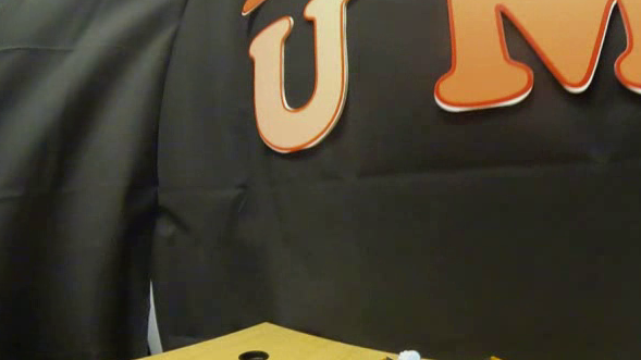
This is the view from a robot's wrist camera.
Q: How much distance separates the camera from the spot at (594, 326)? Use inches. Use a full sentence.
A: The spot at (594, 326) sits 9.9 inches from the camera.
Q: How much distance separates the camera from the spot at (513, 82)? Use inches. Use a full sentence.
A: The spot at (513, 82) sits 12.3 inches from the camera.
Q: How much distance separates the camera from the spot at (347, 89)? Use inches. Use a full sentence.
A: The spot at (347, 89) sits 19.0 inches from the camera.
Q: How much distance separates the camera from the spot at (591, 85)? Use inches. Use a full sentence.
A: The spot at (591, 85) sits 10.0 inches from the camera.
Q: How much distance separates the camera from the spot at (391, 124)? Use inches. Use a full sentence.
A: The spot at (391, 124) sits 17.0 inches from the camera.
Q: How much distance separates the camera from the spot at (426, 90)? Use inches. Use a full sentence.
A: The spot at (426, 90) sits 15.5 inches from the camera.
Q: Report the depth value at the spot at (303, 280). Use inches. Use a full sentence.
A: The spot at (303, 280) sits 22.4 inches from the camera.
